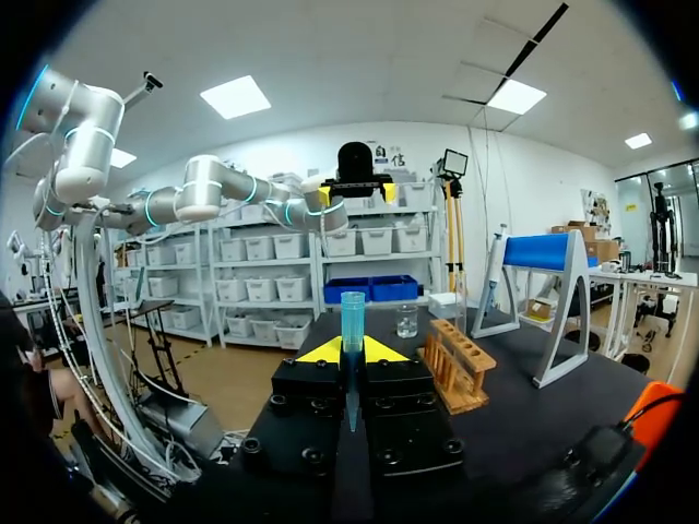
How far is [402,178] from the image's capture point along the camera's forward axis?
2.564m

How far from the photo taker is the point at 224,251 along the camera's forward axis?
7.252ft

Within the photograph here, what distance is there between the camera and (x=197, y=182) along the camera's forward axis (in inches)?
19.64

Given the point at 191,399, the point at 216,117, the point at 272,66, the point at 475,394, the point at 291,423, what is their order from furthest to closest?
the point at 216,117
the point at 272,66
the point at 191,399
the point at 475,394
the point at 291,423

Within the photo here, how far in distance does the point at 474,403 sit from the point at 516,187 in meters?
3.292

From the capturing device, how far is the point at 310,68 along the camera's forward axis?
1.542 meters

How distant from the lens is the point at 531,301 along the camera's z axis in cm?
185.2

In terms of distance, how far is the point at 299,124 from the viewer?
8.359ft

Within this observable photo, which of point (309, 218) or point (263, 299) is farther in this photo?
point (263, 299)

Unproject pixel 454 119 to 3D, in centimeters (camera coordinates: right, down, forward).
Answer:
(131.1, -176.4, 241.5)

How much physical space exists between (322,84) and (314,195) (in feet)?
6.494

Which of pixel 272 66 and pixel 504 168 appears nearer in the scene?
pixel 272 66

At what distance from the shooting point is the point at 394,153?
101.62 inches

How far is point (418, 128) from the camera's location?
101.12 inches

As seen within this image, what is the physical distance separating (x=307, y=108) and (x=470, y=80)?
1.810 meters

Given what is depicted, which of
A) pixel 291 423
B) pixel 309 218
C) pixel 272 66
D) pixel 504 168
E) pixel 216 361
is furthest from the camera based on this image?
pixel 504 168

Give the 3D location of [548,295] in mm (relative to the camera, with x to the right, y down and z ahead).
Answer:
(2816, 583, 2407)

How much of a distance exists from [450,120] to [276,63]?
220.2cm

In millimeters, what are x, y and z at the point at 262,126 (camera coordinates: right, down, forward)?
(-1155, -1630, 2421)

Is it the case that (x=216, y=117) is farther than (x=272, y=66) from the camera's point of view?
Yes

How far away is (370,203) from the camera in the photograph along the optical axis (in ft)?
7.149

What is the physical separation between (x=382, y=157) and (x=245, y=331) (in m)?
2.523

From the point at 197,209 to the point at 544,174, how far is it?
4.105 metres
